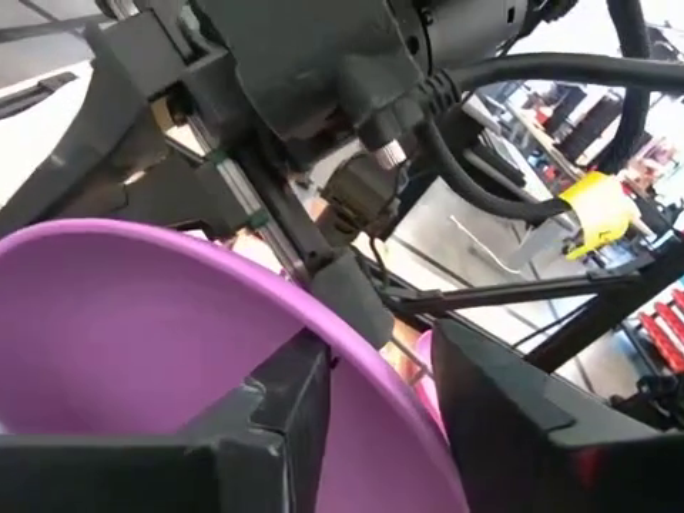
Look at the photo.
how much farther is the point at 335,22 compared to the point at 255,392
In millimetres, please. 45
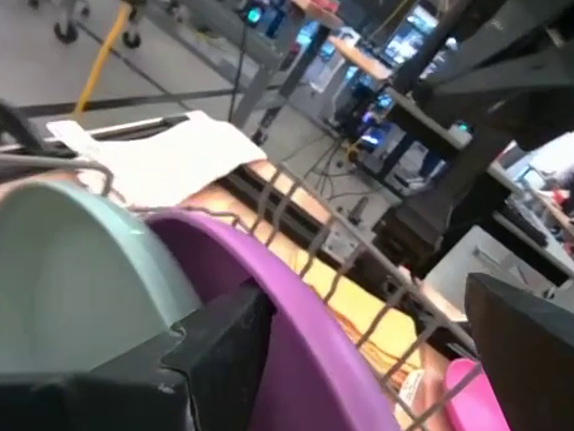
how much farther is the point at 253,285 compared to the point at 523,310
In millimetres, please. 21
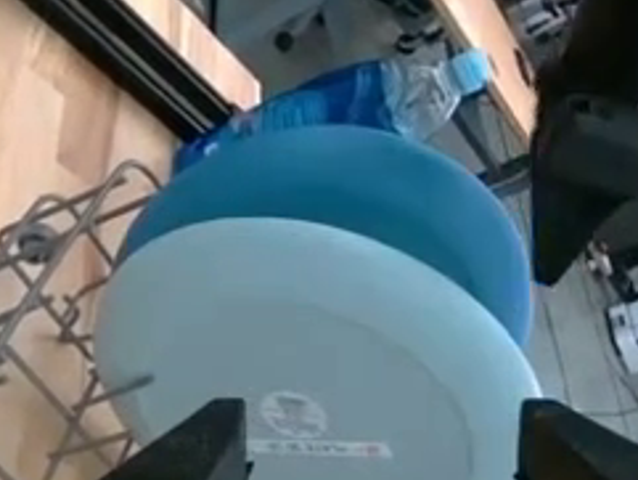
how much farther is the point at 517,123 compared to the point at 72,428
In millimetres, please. 2218
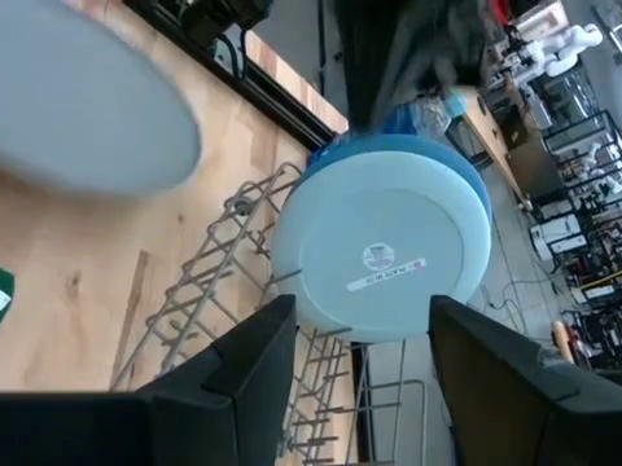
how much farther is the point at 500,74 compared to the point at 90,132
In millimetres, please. 2778
